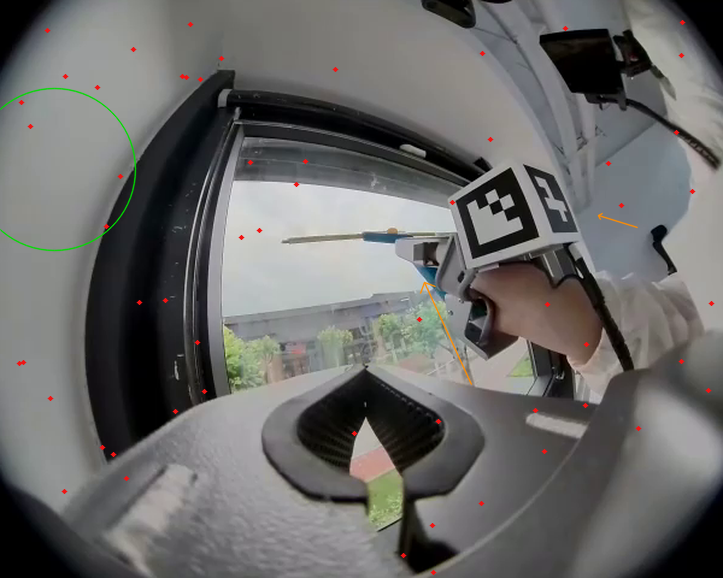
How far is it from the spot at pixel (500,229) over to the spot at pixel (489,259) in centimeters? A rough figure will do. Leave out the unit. 2
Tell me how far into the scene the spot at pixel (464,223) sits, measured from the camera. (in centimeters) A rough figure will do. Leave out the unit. 13
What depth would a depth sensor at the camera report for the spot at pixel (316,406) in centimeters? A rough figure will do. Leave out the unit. 7
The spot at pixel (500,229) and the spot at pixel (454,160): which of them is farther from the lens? spot at pixel (454,160)
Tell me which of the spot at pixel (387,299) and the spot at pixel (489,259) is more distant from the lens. spot at pixel (387,299)
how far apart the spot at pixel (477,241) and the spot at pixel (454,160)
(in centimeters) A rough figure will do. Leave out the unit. 48
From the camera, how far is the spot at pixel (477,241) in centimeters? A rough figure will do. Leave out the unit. 12
